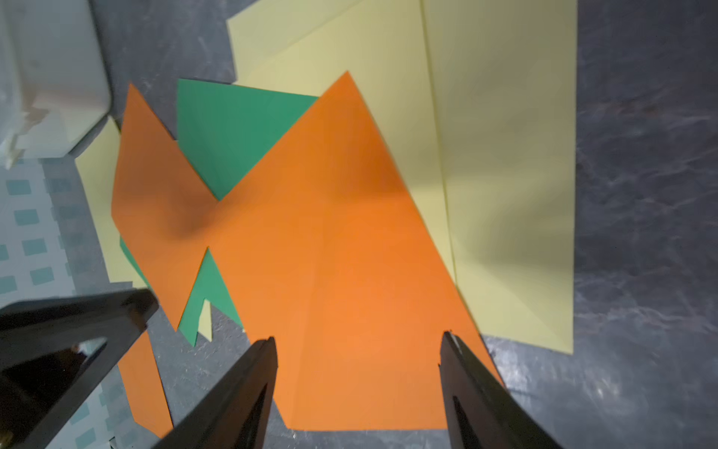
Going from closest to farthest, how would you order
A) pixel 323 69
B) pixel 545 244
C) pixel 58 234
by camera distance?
1. pixel 545 244
2. pixel 323 69
3. pixel 58 234

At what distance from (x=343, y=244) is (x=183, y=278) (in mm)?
220

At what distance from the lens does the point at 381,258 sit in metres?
0.15

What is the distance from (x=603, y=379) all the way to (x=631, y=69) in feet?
0.36

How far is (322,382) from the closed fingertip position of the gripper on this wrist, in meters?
0.12

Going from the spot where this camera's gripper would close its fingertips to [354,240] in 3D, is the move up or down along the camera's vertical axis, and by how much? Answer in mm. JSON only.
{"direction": "up", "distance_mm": 37}

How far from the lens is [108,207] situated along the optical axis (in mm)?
362

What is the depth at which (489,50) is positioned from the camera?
10.5cm

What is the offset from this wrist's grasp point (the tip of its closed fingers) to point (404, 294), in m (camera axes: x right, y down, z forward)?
(0.029, -0.010, 0.048)

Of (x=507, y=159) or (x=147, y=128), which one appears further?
(x=147, y=128)

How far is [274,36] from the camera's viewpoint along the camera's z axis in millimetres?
162

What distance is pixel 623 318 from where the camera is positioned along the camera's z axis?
0.10 m

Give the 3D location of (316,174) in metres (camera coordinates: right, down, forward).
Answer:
(-0.024, -0.025, 0.162)

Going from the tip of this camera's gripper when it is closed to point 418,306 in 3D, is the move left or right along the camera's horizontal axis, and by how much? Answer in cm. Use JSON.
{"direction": "right", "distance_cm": 3.6}

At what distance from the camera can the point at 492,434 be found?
5.4 centimetres

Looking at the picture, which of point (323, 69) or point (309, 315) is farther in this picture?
point (309, 315)

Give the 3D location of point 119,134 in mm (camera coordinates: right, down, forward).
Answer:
(-284, -93, 305)

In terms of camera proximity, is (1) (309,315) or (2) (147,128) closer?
(1) (309,315)

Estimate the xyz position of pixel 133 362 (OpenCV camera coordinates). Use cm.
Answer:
(-36.1, 22.4, 41.3)

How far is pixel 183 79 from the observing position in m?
0.22

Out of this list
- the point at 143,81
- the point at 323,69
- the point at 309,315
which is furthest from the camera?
the point at 143,81

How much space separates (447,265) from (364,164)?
68 mm

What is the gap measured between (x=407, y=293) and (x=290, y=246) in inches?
3.55

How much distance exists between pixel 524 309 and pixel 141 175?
1.238ft

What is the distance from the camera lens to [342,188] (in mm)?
153

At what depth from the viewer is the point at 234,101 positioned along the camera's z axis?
0.19 metres

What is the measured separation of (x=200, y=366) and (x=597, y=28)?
15.71 inches
